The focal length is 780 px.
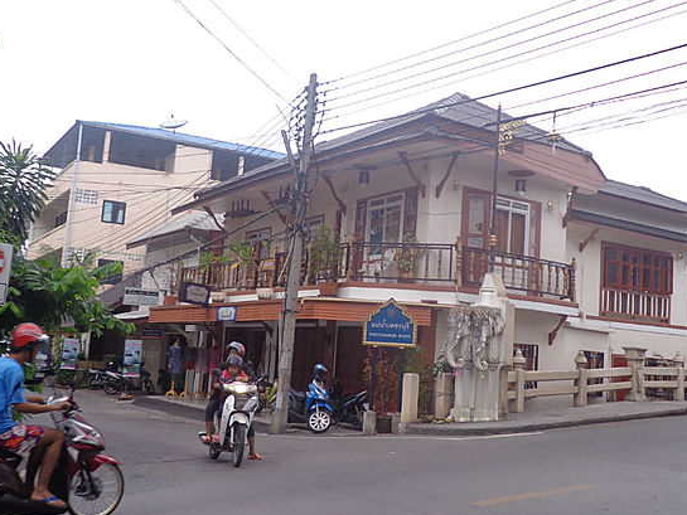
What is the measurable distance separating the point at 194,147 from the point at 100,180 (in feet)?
17.3

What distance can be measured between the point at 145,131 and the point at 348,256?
95.8 feet

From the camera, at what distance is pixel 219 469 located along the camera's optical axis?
35.9 feet

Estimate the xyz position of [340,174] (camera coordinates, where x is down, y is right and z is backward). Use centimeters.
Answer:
(-238, -6, -2238)

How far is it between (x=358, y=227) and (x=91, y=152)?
87.0 ft

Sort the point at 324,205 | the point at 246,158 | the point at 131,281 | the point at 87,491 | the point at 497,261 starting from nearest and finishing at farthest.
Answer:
1. the point at 87,491
2. the point at 497,261
3. the point at 324,205
4. the point at 131,281
5. the point at 246,158

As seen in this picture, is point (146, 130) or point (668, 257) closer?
point (668, 257)

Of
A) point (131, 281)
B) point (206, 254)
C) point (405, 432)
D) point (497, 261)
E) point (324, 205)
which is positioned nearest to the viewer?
point (405, 432)

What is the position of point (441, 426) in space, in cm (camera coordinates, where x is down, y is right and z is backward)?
(344, 202, -1604)

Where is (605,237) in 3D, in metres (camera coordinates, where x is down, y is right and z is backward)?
(-0.61, 8.03, -23.45)

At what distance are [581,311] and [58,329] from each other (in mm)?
14237

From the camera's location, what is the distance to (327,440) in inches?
588

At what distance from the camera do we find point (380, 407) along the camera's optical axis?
1854cm

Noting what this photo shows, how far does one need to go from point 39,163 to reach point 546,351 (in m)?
13.6

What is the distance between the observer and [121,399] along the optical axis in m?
27.0

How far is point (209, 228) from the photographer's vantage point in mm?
30314

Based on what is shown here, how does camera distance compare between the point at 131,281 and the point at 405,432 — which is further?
the point at 131,281

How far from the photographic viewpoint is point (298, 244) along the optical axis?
56.5 feet

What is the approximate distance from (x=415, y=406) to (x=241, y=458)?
613cm

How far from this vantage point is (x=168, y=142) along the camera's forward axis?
44840mm

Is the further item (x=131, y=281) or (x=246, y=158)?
(x=246, y=158)

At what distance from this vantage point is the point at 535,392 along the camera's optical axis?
1836 cm

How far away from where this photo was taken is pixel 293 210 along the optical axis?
17880 mm
